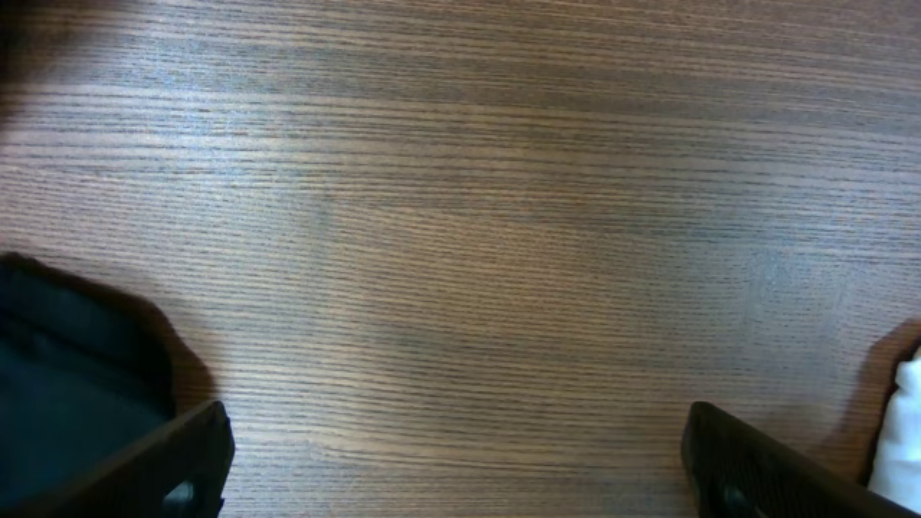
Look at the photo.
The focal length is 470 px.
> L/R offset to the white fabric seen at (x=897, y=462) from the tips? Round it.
From here, 18 cm to the right.
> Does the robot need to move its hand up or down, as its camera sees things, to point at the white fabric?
Down from the camera's view.
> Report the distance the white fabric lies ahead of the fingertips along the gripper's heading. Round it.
The white fabric: 7 cm.
